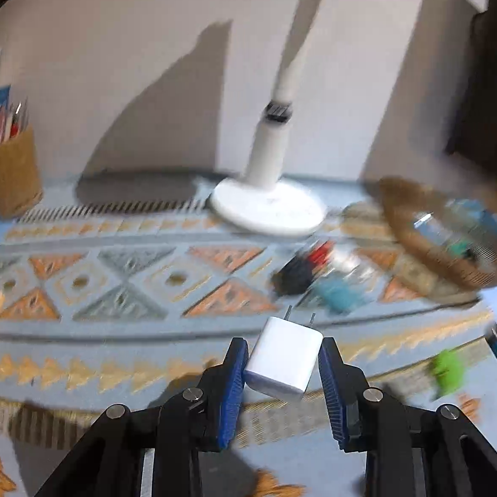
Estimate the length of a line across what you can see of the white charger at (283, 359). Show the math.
True size ≈ 2.7 cm
Edge pixels: (254, 347), (312, 371)
Size in the image = √((312 − 254)² + (371 − 347)²) = 63 px
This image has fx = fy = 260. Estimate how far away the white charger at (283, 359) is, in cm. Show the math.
Depth = focal length × true size ÷ size in the image = 260 × 2.7 ÷ 63 = 11.1 cm
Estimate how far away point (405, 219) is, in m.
0.282
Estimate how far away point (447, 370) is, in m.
0.195
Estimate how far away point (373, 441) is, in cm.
6.1
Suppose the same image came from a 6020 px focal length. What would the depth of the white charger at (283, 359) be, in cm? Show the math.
Depth = focal length × true size ÷ size in the image = 6020 × 2.7 ÷ 63 = 258.0 cm
